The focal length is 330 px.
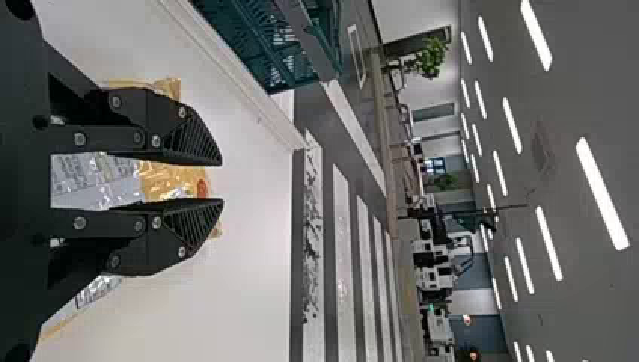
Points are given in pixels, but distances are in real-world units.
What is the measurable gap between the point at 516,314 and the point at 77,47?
11.428 m

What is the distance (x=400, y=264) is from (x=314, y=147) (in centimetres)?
430.5

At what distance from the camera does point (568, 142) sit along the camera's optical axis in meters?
4.168

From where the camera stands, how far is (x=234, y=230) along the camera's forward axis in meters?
0.480

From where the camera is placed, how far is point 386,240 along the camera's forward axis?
19.573 ft

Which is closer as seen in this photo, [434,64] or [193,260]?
[193,260]

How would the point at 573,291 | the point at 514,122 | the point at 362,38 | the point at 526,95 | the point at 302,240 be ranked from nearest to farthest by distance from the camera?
the point at 302,240, the point at 573,291, the point at 526,95, the point at 514,122, the point at 362,38

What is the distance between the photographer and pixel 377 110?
7420 mm

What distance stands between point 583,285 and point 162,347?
5.665 meters

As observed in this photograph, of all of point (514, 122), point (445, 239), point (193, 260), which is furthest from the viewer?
point (445, 239)

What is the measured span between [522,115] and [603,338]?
3650 mm

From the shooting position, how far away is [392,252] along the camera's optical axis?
636.4 cm

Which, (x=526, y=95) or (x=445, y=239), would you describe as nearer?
(x=526, y=95)

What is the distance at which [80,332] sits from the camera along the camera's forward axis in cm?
26.3

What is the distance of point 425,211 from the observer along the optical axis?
856.7cm

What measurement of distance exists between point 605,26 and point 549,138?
203.8 cm

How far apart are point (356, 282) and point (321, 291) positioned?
1.094 metres

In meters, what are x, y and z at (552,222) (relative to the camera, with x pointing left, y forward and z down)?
(-3.667, 5.228, 0.691)

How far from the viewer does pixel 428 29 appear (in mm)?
9687

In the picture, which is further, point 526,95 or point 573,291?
point 526,95

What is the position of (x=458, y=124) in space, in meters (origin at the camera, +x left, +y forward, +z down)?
(-4.962, 12.070, -2.040)

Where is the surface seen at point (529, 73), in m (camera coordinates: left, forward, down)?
(-3.253, 5.151, -1.690)

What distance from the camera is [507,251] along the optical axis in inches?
356.04
